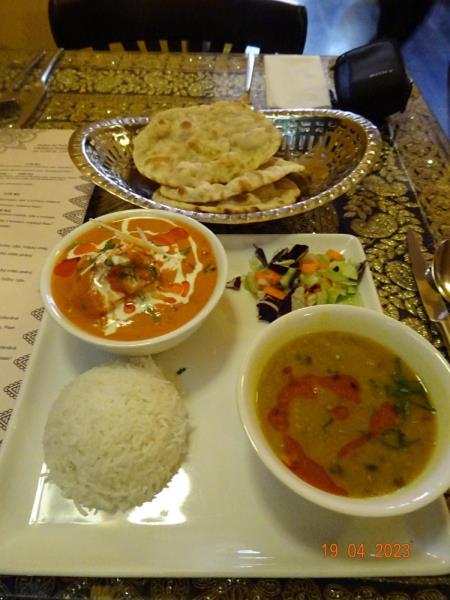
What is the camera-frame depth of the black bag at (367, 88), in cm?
53.3
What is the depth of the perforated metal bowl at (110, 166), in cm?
47.0
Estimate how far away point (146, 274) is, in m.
0.320
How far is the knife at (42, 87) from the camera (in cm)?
58.5
